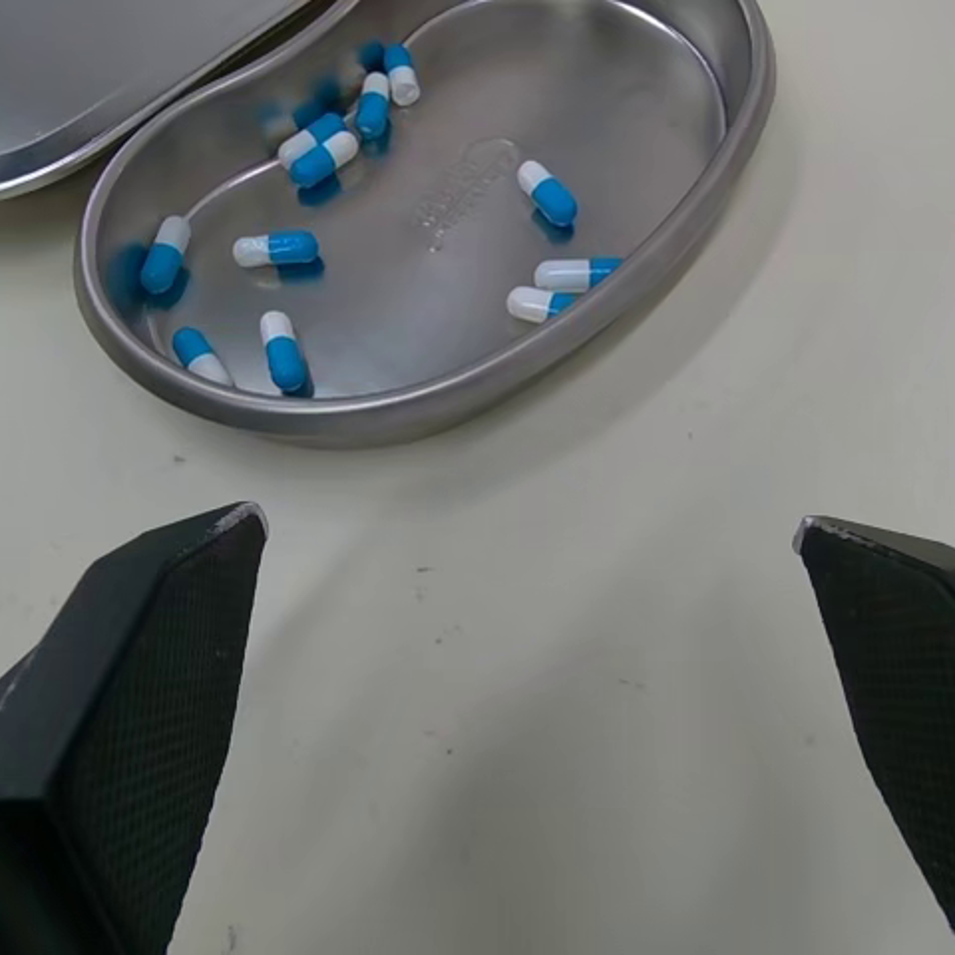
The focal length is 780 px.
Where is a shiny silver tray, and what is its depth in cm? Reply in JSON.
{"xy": [641, 98], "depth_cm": 20.6}
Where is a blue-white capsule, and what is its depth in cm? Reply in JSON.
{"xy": [548, 193], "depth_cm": 18.5}
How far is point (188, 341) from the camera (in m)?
0.17
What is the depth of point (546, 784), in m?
0.13
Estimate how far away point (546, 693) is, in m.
0.14
